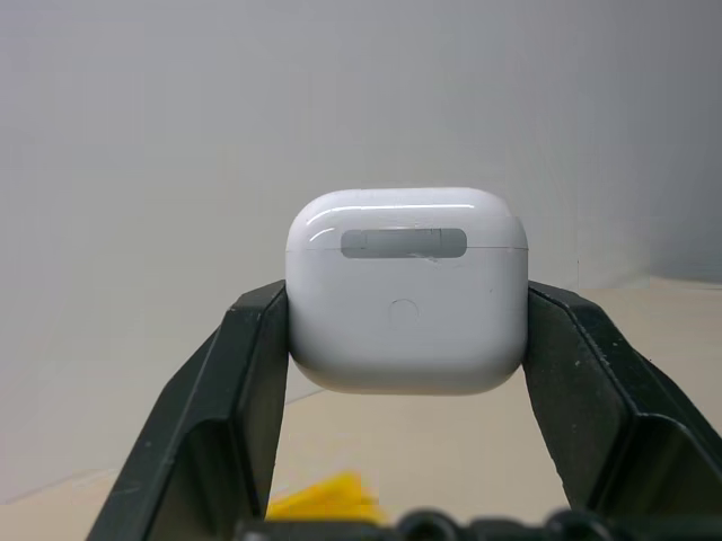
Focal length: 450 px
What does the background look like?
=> There is a plain, pale grey wall-like surface behind a smooth beige surface.
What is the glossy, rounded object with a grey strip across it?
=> It looks like a white charging case for wireless earbuds, seen from its hinge side.
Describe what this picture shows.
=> Two dark gripper fingers hold a small white earbud case in front of a plain grey and beige background, with a blurry yellow object near the bottom.
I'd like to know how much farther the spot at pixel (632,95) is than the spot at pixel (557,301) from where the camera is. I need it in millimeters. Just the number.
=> 680
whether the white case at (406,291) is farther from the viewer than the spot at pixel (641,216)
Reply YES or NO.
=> NO
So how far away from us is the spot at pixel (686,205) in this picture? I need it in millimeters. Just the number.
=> 804
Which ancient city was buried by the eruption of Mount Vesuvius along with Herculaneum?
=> Pompeii
